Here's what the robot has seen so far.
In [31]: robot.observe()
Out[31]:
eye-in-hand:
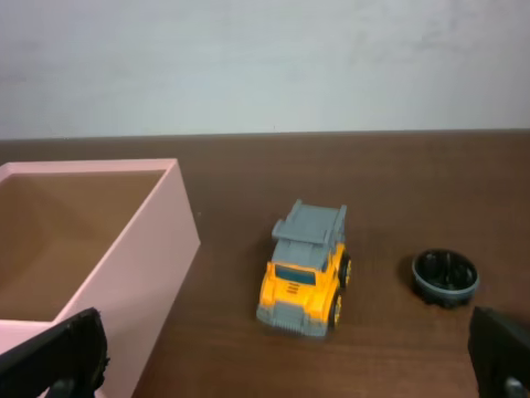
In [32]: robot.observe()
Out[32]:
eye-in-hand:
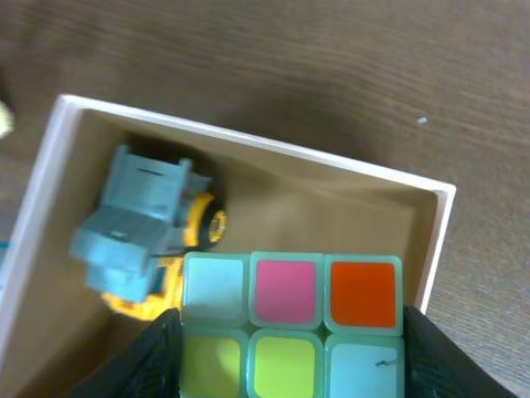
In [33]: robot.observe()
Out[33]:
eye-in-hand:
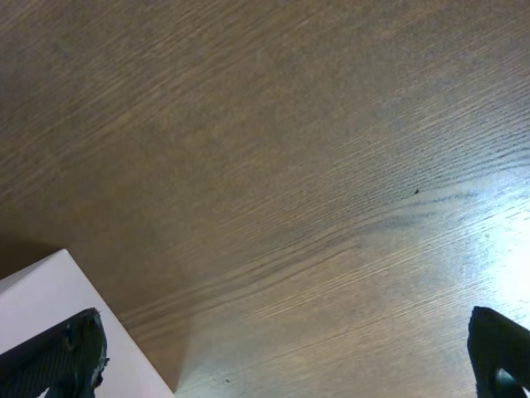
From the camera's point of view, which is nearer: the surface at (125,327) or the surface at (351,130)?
The surface at (351,130)
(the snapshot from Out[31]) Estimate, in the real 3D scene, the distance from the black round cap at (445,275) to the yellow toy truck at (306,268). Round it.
12 cm
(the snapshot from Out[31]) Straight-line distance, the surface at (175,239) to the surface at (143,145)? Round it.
36 cm
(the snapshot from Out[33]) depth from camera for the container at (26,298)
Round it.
27 cm
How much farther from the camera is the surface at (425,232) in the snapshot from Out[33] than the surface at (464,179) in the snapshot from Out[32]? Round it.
5 cm
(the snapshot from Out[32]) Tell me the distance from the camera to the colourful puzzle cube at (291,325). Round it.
8 cm
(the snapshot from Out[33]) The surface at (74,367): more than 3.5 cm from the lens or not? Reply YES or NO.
YES
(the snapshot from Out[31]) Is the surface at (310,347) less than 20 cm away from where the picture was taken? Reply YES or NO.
NO
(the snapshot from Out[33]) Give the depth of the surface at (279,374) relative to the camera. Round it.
35 cm
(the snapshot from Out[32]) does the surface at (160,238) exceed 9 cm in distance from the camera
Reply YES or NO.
YES
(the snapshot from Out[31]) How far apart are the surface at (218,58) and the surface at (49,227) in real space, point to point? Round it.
36 cm
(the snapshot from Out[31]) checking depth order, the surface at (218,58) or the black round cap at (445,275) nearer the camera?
The black round cap at (445,275)
